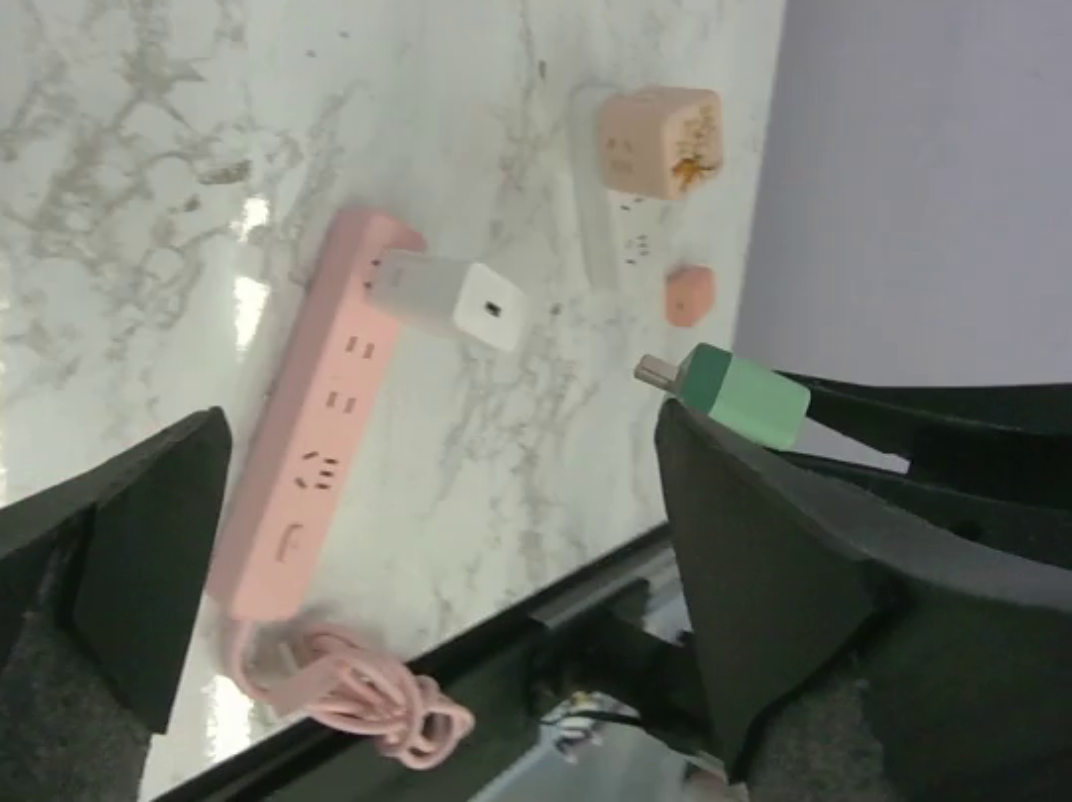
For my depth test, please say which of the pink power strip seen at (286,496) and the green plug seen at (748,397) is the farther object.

the pink power strip

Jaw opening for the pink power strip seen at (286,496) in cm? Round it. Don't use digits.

five centimetres

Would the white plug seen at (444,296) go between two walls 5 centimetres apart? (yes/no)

yes

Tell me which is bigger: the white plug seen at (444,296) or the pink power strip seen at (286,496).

the pink power strip

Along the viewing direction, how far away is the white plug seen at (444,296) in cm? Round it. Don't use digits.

thirty-five centimetres

